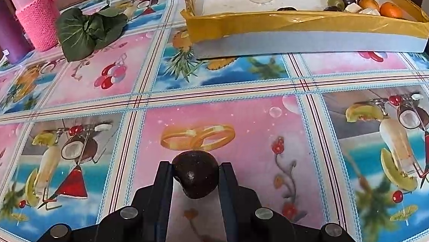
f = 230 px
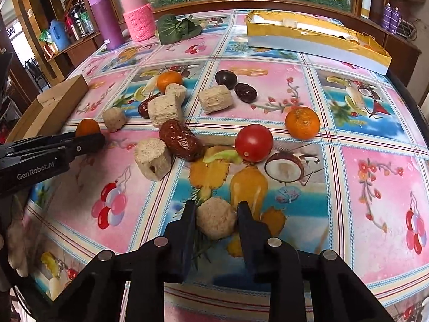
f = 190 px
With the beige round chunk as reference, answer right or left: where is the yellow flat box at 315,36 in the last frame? right
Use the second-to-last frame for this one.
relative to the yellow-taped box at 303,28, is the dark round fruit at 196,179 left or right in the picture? left
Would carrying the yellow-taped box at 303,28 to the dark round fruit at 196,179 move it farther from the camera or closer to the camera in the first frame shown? closer
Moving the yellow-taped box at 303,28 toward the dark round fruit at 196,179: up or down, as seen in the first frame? down
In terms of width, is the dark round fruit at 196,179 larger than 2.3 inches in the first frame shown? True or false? False.
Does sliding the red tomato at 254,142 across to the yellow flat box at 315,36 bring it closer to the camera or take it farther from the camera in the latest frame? farther
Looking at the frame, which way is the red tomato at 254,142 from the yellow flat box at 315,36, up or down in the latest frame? down
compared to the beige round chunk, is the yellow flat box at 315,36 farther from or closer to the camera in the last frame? farther
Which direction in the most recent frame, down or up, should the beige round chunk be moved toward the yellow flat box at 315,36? up
